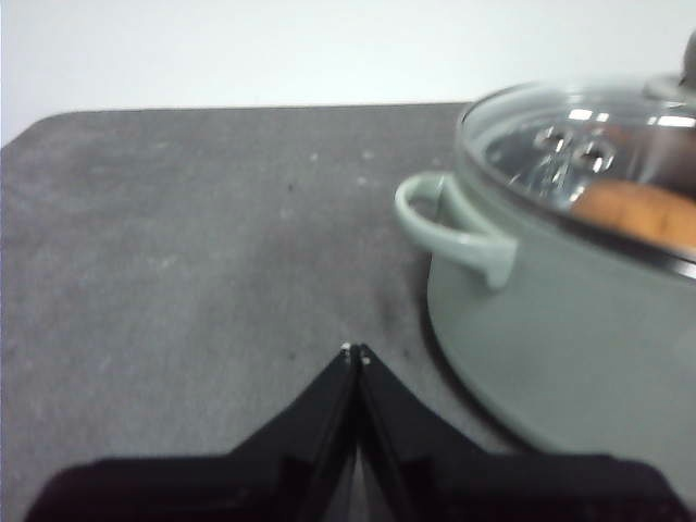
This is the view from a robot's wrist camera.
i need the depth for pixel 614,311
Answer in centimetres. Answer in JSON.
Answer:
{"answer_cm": 18}
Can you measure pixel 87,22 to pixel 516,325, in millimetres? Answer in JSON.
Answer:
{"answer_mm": 702}
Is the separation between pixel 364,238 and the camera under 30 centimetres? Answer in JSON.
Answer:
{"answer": false}
